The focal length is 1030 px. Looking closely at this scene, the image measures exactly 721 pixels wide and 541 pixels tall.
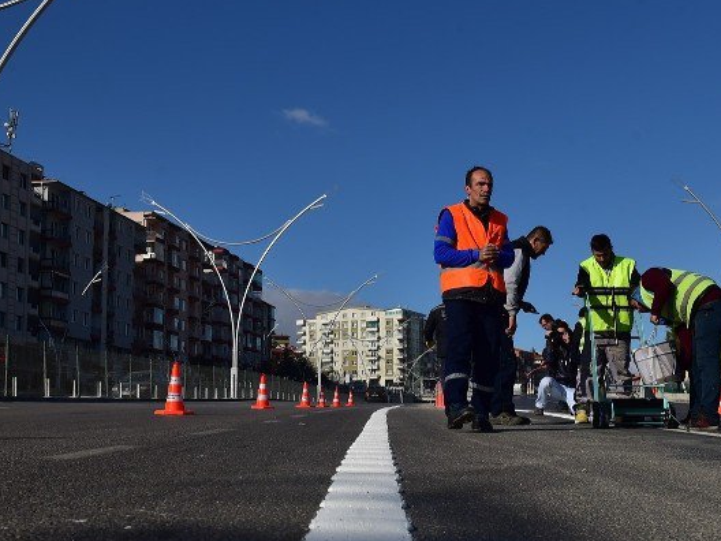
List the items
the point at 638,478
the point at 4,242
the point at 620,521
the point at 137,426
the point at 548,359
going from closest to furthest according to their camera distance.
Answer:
the point at 620,521 → the point at 638,478 → the point at 137,426 → the point at 548,359 → the point at 4,242

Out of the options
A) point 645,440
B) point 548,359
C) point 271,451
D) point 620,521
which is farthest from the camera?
point 548,359

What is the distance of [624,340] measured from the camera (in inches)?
395

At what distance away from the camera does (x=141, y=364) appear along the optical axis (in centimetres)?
5176

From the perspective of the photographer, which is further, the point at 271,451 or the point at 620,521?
the point at 271,451

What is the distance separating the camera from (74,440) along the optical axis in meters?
6.43

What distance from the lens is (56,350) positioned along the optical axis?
1671 inches

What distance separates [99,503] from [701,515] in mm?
1773

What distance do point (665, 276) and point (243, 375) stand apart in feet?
230

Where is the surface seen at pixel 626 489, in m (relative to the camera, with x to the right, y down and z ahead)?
(0.97, 0.81, 3.80)

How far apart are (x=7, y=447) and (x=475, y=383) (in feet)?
12.4

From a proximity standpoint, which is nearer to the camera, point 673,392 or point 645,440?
point 645,440

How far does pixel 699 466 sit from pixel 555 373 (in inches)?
441

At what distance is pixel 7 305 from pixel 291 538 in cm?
7936

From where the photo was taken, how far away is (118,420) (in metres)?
11.1

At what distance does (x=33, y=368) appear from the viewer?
40.5 m

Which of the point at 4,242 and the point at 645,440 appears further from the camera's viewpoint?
the point at 4,242

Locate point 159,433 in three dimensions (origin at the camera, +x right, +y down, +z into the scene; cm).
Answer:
(-150, 121, 756)

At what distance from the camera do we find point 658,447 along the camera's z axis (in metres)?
6.39

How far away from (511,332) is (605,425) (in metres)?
1.45

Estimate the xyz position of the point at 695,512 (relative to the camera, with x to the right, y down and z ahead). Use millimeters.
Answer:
(1001, 726, 3107)

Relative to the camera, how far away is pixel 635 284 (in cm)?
1000

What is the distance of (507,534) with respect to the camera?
2577 mm
